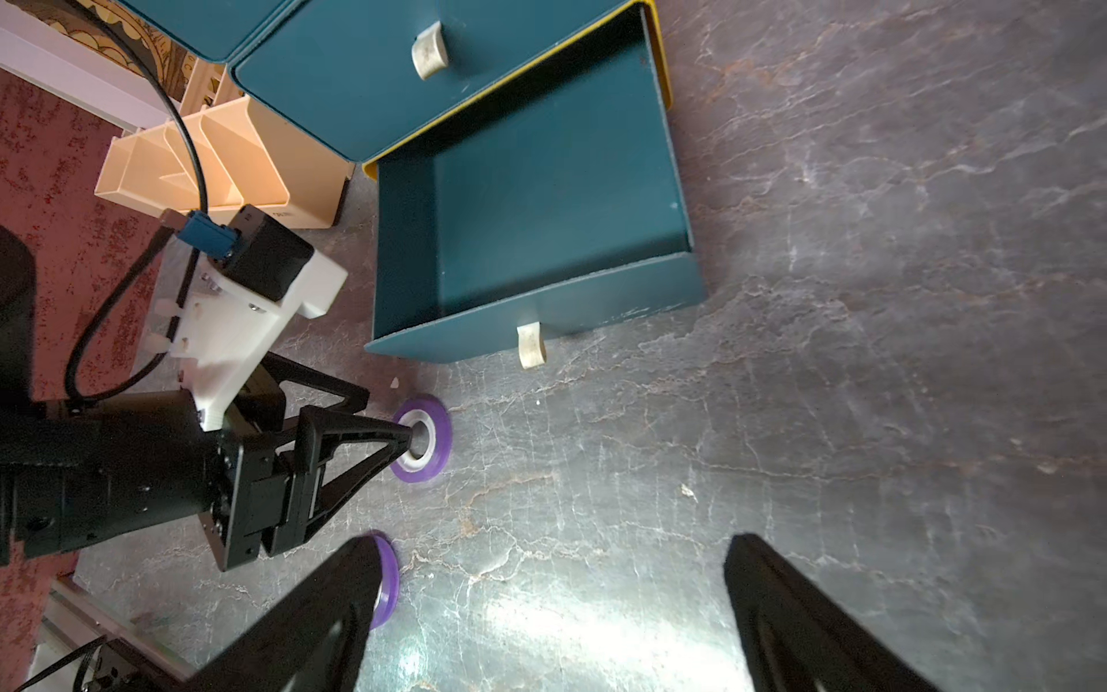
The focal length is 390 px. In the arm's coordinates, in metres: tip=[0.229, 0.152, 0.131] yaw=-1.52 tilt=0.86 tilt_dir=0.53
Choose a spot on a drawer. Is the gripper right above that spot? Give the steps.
Drawer: at (536, 217)
Spot straight below the gripper: (658, 506)
Gap right in the image ≈ -0.068 m
Gap up in the image ≈ 0.170 m
Image right, in the arm's axes = (cos(yaw), sin(yaw)) = (cos(-1.52), sin(-1.52)) = (0.051, -0.999)
Image up, in the arm's axes = (-sin(yaw), cos(yaw)) = (0.999, 0.051)
Move = gap right × image right + gap up × image up = -0.068 × (0.051, -0.999) + 0.170 × (0.999, 0.051) = (0.166, 0.077) m
Target = tip + move = (0.229, 0.152) + (0.166, 0.077) = (0.395, 0.229) m
Length of the move = √(0.166² + 0.077²) = 0.183 m
Lined up (within 0.02 m)? 0.183 ≥ 0.02, so no
